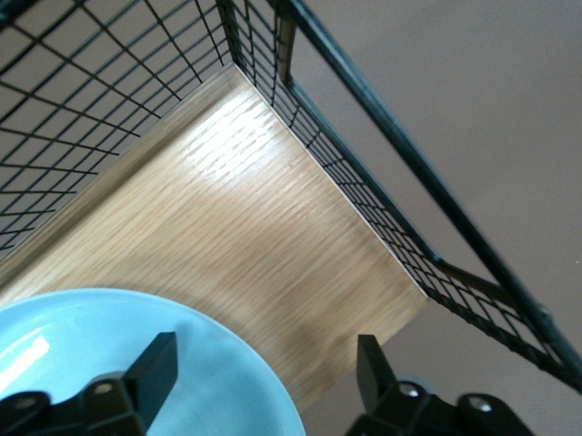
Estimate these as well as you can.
Question: In the gripper's own frame, where vertically is the plate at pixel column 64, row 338 compared with the gripper's line of pointing? Roughly is fine. Use a full sentence.
Answer: The tool-frame vertical offset from the gripper line to the plate comes out to 1 centimeter up.

Question: Which side of the fingers is the plate on, and how far over? Roughly is fine. Use a full sentence.
Answer: I need to move sideways to line up with the plate, and the move is 9 centimeters to the left.

Question: depth from camera for the plate
Roughly is fine. Use a full sentence.
Answer: Seen from the camera, the plate lies at a depth of 15 centimeters.

